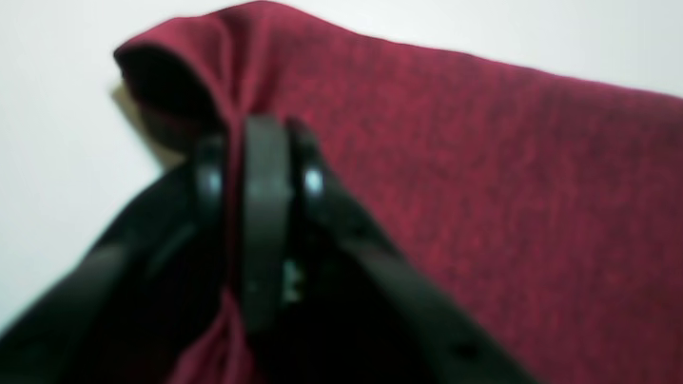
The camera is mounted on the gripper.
Identify whichever of the spot at pixel (179, 188) and the spot at pixel (406, 40) lies farther from the camera.
the spot at pixel (406, 40)

So how far is the spot at pixel (653, 259) from the t-shirt seen at (577, 216)?
about 2.0 cm

Could you work out the distance between the spot at pixel (480, 152) and the spot at pixel (179, 188)?
about 8.0 cm

depth of the t-shirt seen at (577, 216)
about 14.1 cm

